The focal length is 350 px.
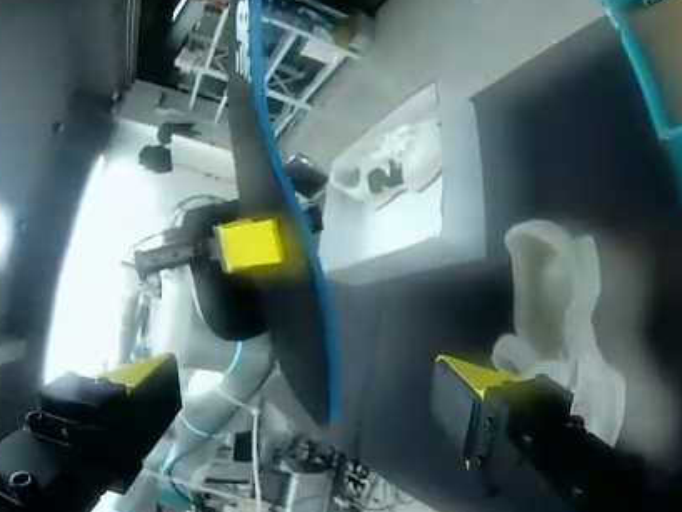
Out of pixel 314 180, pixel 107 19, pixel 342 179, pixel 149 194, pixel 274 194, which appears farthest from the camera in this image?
pixel 149 194

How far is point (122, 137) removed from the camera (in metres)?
4.08

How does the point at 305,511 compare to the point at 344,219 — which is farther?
the point at 305,511

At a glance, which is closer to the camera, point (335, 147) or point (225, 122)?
point (335, 147)

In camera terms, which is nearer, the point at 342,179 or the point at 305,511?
the point at 342,179

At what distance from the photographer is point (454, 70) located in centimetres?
180.7

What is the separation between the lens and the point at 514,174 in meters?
0.47

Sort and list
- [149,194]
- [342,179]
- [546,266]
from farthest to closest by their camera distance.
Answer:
1. [149,194]
2. [342,179]
3. [546,266]

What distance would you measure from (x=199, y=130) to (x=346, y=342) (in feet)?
15.46

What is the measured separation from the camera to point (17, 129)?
94.03 inches

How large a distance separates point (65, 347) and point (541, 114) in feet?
16.39

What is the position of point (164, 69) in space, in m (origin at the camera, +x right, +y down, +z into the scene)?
(-2.664, -2.838, 4.335)

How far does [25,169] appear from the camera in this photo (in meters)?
2.90

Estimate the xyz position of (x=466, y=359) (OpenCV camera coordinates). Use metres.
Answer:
(0.184, 0.152, 0.480)

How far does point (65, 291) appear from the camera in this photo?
3.47 meters

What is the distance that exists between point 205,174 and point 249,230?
16.050 ft

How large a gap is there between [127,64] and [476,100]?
16.500ft

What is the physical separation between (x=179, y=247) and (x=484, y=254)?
1.379ft

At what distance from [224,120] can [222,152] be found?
522mm

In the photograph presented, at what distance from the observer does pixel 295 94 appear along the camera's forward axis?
4.15 metres

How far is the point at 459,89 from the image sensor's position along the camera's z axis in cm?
174.2

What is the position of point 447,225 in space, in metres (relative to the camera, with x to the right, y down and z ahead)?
(0.144, -0.039, 0.457)

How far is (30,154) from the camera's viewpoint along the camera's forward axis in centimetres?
289.9
